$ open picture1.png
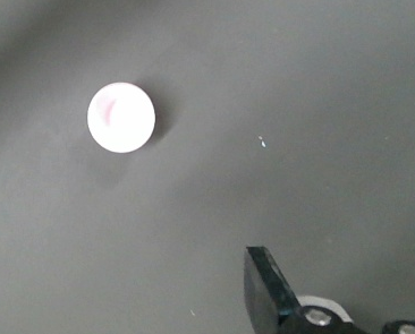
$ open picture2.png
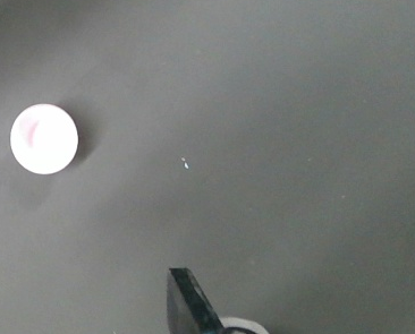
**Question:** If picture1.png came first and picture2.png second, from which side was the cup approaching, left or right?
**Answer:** Right

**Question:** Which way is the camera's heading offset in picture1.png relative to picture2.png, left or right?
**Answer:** Left

